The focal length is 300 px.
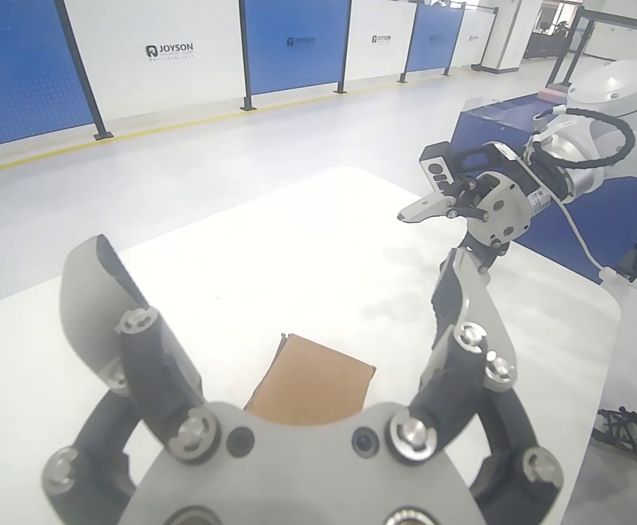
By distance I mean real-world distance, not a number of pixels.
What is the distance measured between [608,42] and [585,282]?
645.5cm

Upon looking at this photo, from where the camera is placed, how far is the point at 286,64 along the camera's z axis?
9.983ft

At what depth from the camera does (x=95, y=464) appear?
2.61 inches

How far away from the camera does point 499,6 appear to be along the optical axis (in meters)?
4.16

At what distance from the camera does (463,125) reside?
648mm

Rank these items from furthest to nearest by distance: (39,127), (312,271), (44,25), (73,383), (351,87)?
(351,87) > (39,127) > (44,25) > (312,271) > (73,383)

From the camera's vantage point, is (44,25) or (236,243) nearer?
(236,243)

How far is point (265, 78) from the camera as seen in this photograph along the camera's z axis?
118.24 inches

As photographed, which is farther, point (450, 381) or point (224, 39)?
point (224, 39)

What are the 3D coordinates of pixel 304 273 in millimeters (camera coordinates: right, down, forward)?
(-22, 16, 452)

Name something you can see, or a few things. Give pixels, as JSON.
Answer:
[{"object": "carton", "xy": [312, 384]}]

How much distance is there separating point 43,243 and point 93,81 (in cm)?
164.9

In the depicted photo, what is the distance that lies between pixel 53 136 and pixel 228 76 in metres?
1.67

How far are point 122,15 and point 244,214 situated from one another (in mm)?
2784

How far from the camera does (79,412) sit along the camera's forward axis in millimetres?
289

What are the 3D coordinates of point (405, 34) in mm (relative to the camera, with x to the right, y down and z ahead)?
(1195, -3121, 3741)

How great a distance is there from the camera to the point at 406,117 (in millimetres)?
3187

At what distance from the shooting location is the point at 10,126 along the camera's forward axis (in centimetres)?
196.2
